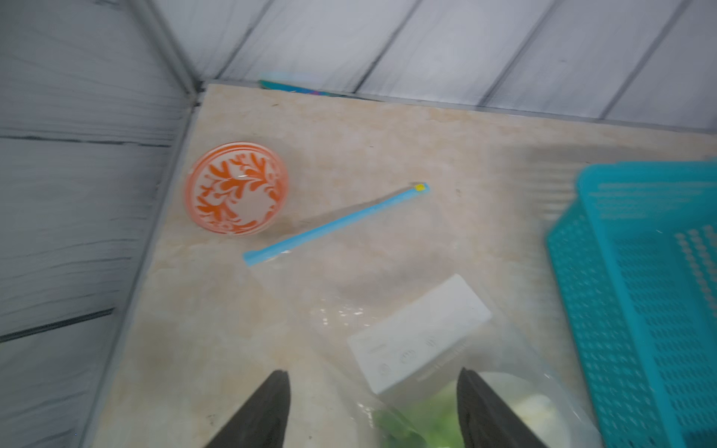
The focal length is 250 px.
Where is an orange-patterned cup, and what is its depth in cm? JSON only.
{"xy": [236, 187], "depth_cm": 32.9}
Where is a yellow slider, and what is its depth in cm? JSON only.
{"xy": [419, 187], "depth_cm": 36.7}
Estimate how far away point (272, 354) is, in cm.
28.1
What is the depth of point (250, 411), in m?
0.07
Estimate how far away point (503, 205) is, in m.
0.37
